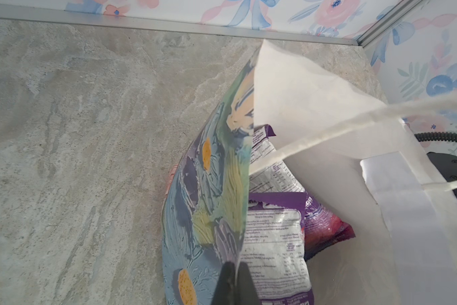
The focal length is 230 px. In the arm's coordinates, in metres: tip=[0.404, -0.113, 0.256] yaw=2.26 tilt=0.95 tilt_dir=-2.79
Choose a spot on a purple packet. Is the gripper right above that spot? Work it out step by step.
Purple packet: at (273, 251)
Where the gripper would land: (182, 263)
Error right in the image: about 0.060 m
Error up in the image: about 0.006 m
Image right, in the arm's axes = (cos(yaw), sin(yaw)) = (cos(2.26), sin(2.26)) = (-0.636, 0.772)
Image up, in the arm's axes = (-sin(yaw), cos(yaw)) = (-0.772, -0.636)
Move = error right * image right + error up * image up = 0.060 * (-0.636, 0.772) + 0.006 * (-0.772, -0.636) = (-0.043, 0.043) m
Goal = tip + move = (0.404, -0.113) + (-0.043, 0.043) = (0.361, -0.070) m
Length of the move = sqrt((-0.043)^2 + 0.043^2) = 0.061 m
Lined up (within 0.02 m)? 0.061 >= 0.02, so no
